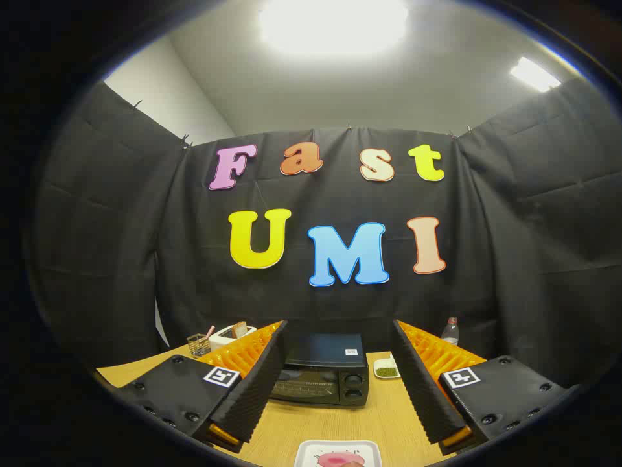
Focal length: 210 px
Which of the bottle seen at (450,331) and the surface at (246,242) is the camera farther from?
the surface at (246,242)

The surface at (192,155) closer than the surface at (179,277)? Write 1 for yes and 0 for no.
0

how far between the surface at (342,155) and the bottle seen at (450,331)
I'd say 1.006m.

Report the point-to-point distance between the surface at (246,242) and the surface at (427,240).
Approximately 0.815m.

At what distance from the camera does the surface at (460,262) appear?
Maybe 0.750m.

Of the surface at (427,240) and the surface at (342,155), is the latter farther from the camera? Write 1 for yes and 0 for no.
1

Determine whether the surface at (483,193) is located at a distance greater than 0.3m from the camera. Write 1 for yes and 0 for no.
1

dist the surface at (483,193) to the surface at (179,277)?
roughly 1.626m

